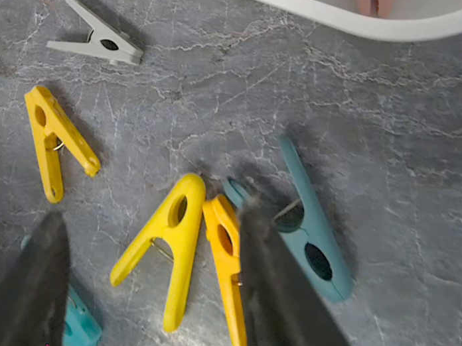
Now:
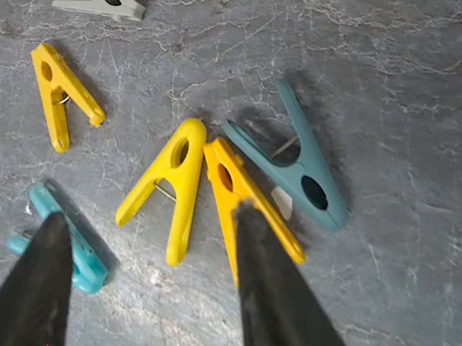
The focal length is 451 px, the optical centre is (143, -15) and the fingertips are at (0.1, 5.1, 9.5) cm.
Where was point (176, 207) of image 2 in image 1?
[174, 269]
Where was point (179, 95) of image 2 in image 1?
[177, 146]
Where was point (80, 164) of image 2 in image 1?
[74, 214]
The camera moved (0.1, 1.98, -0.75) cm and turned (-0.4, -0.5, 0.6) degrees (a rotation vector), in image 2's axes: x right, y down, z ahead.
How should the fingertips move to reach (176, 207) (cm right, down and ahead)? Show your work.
Same point in image 1: (174, 269)
Lens distortion: small
Without the rotation = (174, 269) rotated by (0.4, 0.5, -0.6) degrees = (181, 264)
Parallax in y = 264 − 207 = 57 px
Pixels from centre = 264 − (-15) = 279 px
Depth = (focal length × move down − pixels from centre × move ahead) / parallax = (451 × 1.98 − 279 × (-0.75)) / 57 = (892.98 − (-209.25)) / 57 = 1102.23 / 57 = 19.3 cm
Right of the camera ≈ 1.4 cm
Down from the camera ≈ 8.9 cm
Offset = (right, down, depth) − fingertips = (1.4, 8.9, 19.3) − (0.1, 5.1, 9.5) = (1.3, 3.8, 9.8) cm
Would closing now pinch that exact spot? no
